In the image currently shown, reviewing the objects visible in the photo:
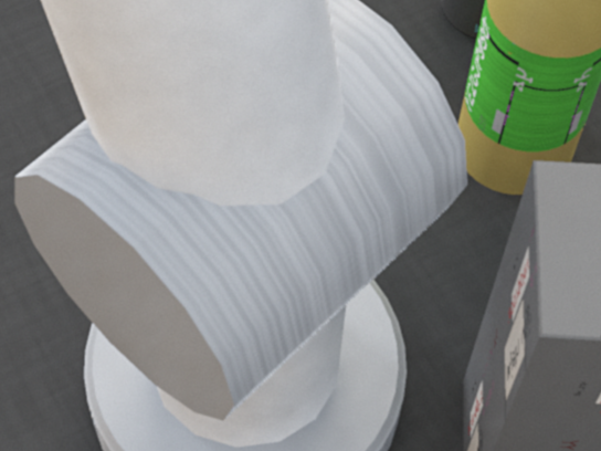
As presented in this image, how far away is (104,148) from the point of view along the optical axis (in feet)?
1.48

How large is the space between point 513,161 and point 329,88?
26.2 centimetres

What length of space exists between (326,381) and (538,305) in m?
0.15

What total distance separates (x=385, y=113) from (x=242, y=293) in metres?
0.08

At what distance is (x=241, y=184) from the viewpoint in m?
0.44

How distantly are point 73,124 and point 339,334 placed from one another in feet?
0.75

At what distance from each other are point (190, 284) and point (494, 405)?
0.17m

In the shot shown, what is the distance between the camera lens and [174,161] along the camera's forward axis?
431 millimetres

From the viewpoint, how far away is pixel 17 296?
0.68 metres

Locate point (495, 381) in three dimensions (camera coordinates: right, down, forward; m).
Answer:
(0.076, 0.061, 0.556)

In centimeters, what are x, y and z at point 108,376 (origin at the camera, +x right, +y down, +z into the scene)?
(-8.5, 6.7, 62.2)

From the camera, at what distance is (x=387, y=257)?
49.2 cm

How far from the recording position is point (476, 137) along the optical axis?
692 mm

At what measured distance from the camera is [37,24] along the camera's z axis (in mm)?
760

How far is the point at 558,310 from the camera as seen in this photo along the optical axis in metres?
0.47

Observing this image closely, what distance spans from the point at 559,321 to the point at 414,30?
0.33m

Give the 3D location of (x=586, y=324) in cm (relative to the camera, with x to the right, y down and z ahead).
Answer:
(9.3, 3.2, 46.3)

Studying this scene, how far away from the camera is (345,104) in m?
0.47
